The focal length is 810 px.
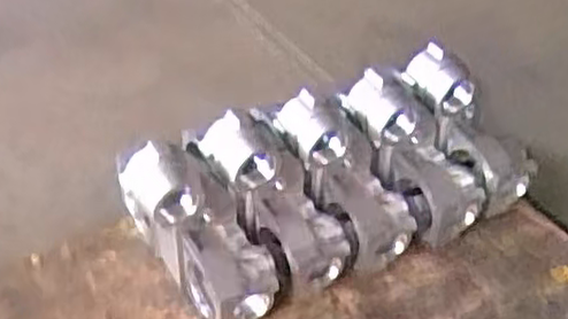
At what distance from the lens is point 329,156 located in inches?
66.88

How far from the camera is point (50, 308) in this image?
1.63 metres

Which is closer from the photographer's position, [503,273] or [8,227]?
[503,273]

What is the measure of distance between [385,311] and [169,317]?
0.44m

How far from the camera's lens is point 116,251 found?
1.77m

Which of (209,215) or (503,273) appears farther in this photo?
(503,273)

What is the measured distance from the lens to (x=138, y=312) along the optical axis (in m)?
1.63

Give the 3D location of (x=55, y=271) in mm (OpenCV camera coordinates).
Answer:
(-471, 231, 1646)

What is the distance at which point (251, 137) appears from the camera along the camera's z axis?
159.1 cm

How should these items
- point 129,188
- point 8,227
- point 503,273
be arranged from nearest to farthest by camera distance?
point 129,188 < point 503,273 < point 8,227

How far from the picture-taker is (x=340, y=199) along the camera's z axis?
175.3cm

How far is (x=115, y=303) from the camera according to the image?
1631 millimetres

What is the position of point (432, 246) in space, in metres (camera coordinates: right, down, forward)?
(0.328, 0.191, 1.784)

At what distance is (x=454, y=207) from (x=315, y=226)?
294 millimetres

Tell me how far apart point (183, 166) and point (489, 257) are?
0.72m

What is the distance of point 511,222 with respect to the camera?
1.86m

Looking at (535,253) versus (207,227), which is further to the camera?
(535,253)

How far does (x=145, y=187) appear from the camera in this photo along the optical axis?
60.09 inches

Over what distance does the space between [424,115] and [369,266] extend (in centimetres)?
35.5

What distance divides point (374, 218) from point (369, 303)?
7.02 inches

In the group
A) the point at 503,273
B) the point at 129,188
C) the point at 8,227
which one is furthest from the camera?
the point at 8,227

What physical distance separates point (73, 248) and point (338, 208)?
605mm

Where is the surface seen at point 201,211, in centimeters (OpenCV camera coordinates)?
(-16.0, 10.2, 155.9)
